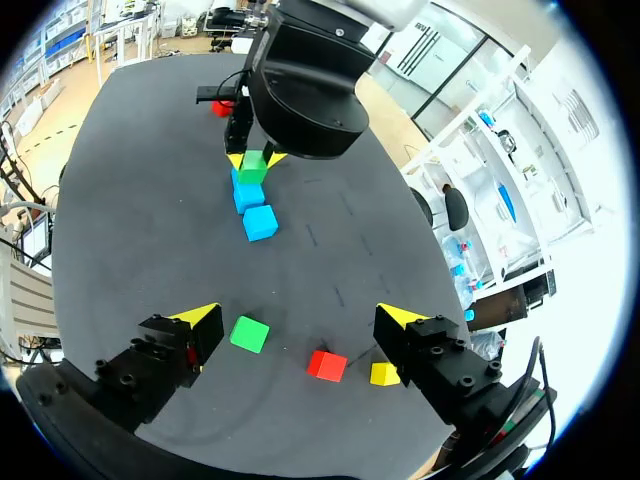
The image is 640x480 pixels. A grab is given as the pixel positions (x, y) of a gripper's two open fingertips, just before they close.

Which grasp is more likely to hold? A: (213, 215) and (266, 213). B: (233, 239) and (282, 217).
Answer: B

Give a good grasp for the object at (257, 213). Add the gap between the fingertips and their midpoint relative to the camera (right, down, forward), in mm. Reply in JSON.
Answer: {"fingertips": [[233, 225], [282, 230]], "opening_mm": 61, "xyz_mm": [-58, -6, 253]}

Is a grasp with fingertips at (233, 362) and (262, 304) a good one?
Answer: Yes

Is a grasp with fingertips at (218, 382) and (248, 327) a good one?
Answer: No

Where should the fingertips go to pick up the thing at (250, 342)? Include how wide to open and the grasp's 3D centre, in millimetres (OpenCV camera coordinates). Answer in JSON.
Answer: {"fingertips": [[224, 322], [269, 342]], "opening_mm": 53, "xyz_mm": [-62, 105, 198]}

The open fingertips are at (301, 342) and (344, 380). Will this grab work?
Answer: Yes

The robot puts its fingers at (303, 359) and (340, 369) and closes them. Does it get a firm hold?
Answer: Yes

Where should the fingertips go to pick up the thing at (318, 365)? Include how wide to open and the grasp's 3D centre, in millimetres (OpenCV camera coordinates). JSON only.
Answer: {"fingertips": [[315, 383], [329, 345]], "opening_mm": 50, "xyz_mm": [19, 154, 212]}

